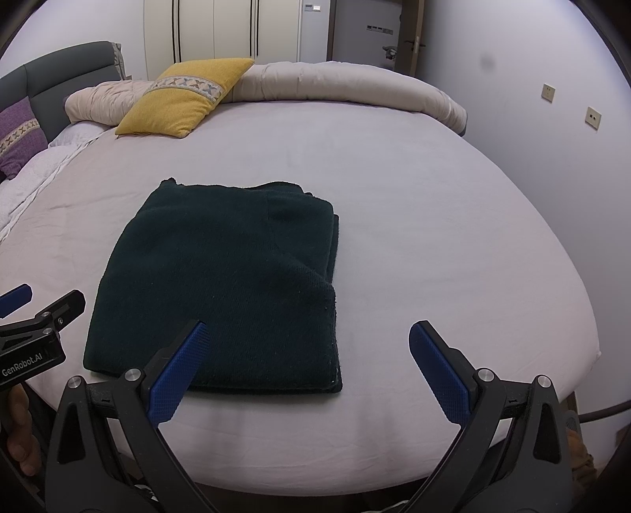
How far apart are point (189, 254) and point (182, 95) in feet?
2.167

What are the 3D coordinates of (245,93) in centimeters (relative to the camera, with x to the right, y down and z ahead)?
(-24.4, -61.2, 75.8)

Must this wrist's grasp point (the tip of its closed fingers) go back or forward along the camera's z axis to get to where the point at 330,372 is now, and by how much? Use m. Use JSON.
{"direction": "forward", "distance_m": 0.025}

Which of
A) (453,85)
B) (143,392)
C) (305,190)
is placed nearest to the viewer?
(143,392)

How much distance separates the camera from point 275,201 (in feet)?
0.936

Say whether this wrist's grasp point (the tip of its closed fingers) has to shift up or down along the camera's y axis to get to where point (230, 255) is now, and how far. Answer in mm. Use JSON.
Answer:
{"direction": "up", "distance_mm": 36}

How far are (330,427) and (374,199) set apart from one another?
310 mm

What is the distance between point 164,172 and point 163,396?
478 mm

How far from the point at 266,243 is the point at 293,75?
0.806 meters

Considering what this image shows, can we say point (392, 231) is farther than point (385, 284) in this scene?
Yes

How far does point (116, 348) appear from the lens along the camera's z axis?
5.92 inches

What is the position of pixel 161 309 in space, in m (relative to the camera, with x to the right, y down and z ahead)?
(-0.126, 0.047, 0.177)

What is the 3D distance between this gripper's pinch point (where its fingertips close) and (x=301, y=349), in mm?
44

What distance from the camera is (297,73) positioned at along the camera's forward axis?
0.717 meters

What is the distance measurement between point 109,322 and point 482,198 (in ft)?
2.002

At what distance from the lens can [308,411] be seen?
0.522 feet

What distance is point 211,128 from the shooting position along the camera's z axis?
591mm

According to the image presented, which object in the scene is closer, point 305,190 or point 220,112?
point 305,190

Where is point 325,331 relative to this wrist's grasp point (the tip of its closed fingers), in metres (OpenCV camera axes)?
(0.010, 0.018, 0.039)

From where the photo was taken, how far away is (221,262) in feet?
0.701

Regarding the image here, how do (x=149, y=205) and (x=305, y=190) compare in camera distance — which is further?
(x=305, y=190)

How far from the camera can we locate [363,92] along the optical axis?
74.8 centimetres

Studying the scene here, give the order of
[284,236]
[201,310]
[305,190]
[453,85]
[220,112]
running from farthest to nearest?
[453,85]
[220,112]
[305,190]
[284,236]
[201,310]

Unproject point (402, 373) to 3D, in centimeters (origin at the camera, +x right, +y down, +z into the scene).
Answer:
(7.9, 10.1, 18.1)

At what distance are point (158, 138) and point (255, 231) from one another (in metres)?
0.606

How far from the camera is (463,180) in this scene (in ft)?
1.426

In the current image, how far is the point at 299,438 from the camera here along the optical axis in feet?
0.470
